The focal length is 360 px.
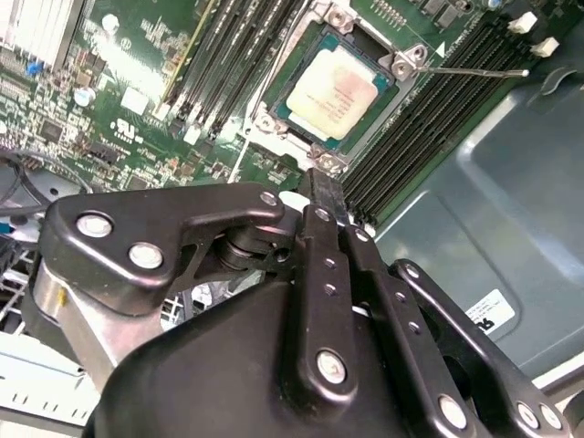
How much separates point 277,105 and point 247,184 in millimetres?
114

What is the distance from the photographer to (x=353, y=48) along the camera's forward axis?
199 mm

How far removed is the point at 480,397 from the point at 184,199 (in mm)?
89

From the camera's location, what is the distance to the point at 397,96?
0.712 feet

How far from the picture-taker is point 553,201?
0.561 ft

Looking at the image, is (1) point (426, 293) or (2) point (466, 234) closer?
(1) point (426, 293)

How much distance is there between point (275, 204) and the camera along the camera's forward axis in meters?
0.113

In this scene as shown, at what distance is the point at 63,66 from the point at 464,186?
0.243 meters

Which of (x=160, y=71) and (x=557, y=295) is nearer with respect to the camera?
(x=557, y=295)

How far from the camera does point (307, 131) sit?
0.222 m

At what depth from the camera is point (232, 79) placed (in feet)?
0.679

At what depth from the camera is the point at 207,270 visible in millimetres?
105

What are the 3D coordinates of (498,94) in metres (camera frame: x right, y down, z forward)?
(0.127, -0.075, 0.219)

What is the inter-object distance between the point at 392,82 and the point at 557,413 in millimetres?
176

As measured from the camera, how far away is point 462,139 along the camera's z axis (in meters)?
0.235

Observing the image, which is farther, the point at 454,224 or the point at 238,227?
the point at 454,224

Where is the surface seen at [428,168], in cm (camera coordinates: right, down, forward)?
(9.4, -3.3, 24.6)

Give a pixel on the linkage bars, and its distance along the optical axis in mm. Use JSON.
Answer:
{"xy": [416, 310], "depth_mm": 93}
